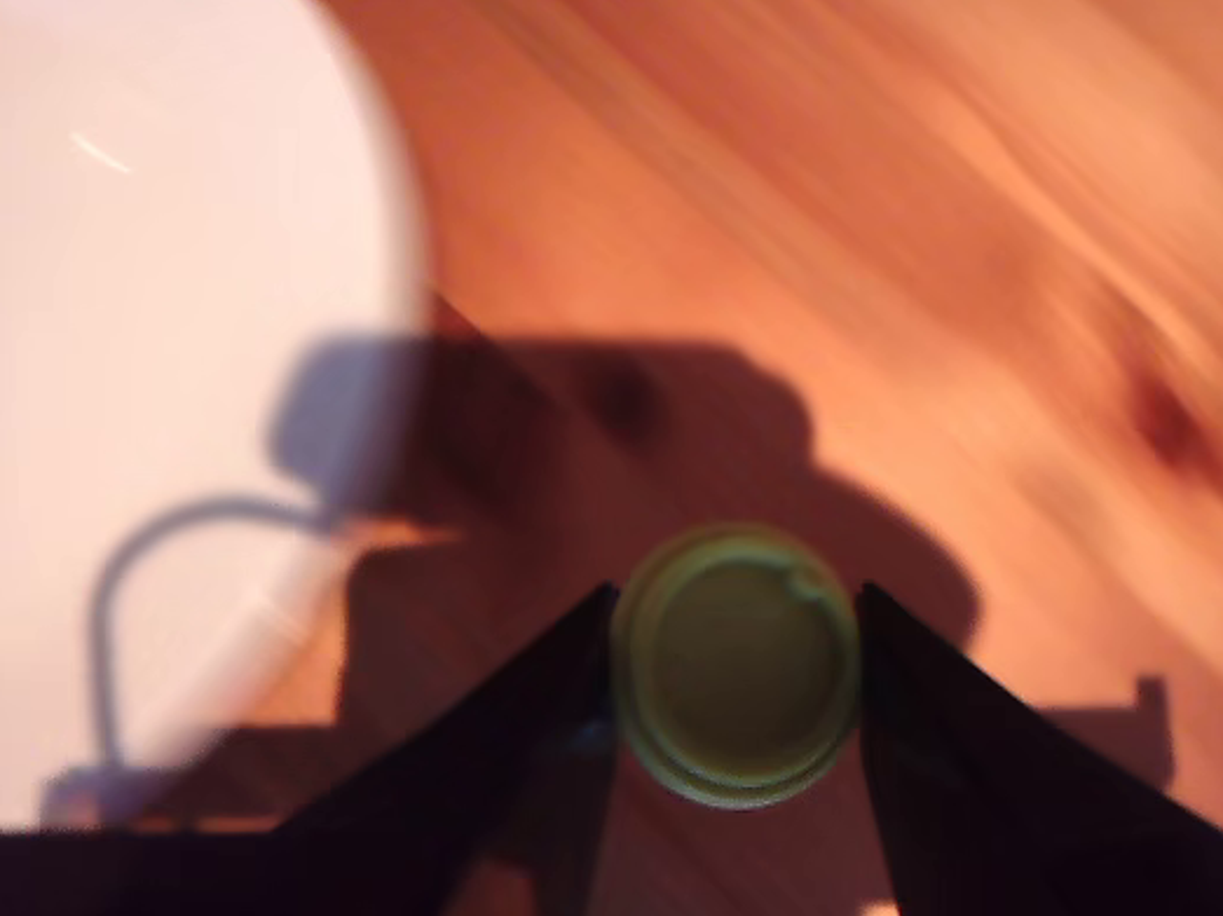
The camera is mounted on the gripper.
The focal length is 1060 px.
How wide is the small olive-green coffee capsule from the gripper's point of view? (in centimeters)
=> 2.7 centimeters
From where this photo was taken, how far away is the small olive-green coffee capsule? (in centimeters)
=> 11.5 centimeters
